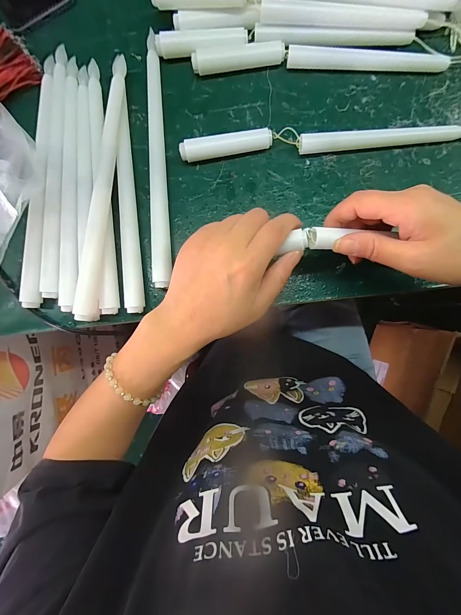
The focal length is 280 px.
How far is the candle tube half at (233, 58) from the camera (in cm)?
27.0
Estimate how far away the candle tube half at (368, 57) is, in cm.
26.5
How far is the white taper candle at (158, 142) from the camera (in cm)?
27.8
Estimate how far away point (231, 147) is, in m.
0.265
